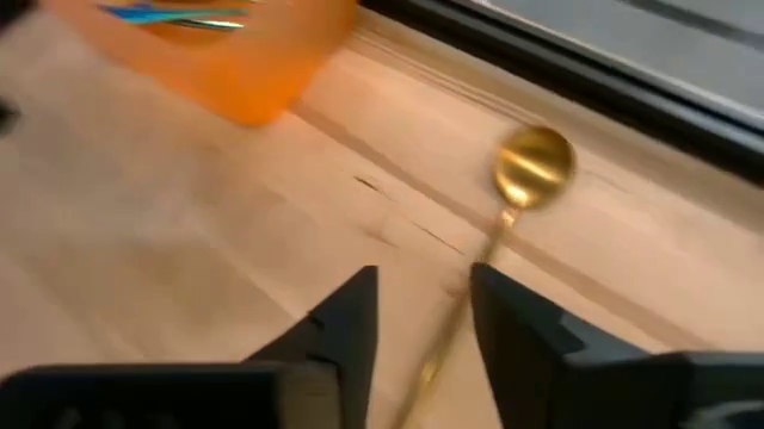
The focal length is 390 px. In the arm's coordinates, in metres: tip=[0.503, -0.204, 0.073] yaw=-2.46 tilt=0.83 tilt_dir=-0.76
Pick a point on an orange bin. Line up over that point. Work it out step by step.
Orange bin: at (242, 69)
Going straight down, the gripper lands at: (435, 329)
Gap right in the picture ~ -0.091 m
Gap up in the picture ~ 0.121 m
Picture right, in the arm's axes = (cos(yaw), sin(yaw)) = (cos(-2.46), sin(-2.46)) = (-0.777, -0.630)
Picture up, in the arm's axes = (-sin(yaw), cos(yaw)) = (0.630, -0.777)
Move = gap right * picture right + gap up * picture up = -0.091 * (-0.777, -0.630) + 0.121 * (0.630, -0.777) = (0.147, -0.037) m
Target = tip + move = (0.503, -0.204) + (0.147, -0.037) = (0.650, -0.241) m
Length of the move = sqrt(0.147**2 + (-0.037)**2) = 0.152 m
Already lined up (within 0.02 m)? 0.152 >= 0.02, so no
